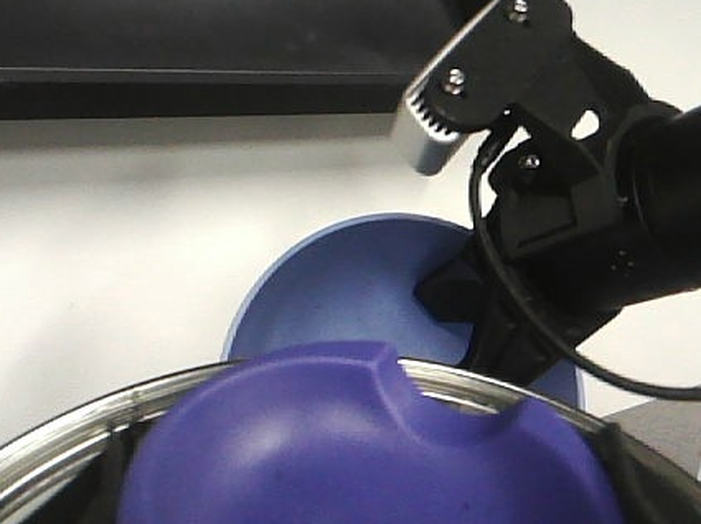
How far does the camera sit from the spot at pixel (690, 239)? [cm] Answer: 24.9 cm.
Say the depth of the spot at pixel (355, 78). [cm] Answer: 44.1 cm.
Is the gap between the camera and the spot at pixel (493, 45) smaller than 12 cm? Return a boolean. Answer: False
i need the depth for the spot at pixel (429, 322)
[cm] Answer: 36.7 cm.
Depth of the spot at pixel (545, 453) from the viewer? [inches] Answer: 3.7 in.
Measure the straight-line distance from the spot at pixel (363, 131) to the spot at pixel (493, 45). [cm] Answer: 27.8 cm.
